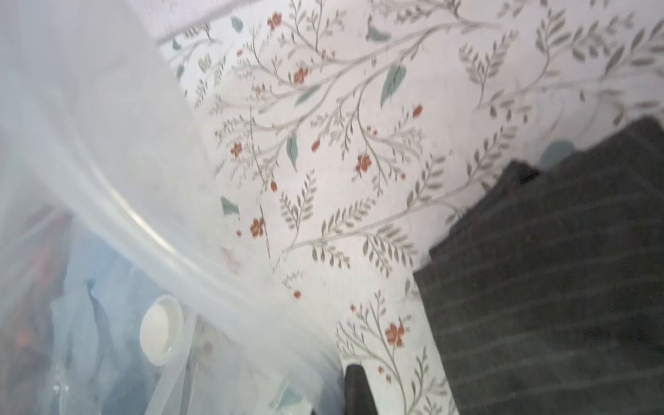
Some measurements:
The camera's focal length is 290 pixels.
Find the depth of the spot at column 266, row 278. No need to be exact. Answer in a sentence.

The camera is separated from the spot at column 266, row 278 by 9in.

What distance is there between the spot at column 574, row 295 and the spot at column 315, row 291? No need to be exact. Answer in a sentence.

The direct distance between the spot at column 574, row 295 and the spot at column 315, row 291 works out to 6in.

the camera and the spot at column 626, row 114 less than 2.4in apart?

No.

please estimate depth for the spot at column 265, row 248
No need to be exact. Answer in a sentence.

In camera coordinates, the spot at column 265, row 248 has a depth of 10in.

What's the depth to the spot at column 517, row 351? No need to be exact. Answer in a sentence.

Relative to the camera, the spot at column 517, row 351 sits at a depth of 5in.

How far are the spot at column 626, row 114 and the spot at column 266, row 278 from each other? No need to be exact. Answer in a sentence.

A straight line from the spot at column 626, row 114 to the spot at column 266, row 278 would be 10in long.

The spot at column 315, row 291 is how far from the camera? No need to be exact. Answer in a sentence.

Along the camera's viewing axis, the spot at column 315, row 291 is 8in out.

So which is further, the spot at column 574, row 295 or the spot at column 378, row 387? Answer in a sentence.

As for the spot at column 574, row 295 and the spot at column 378, row 387, the farther away is the spot at column 378, row 387.

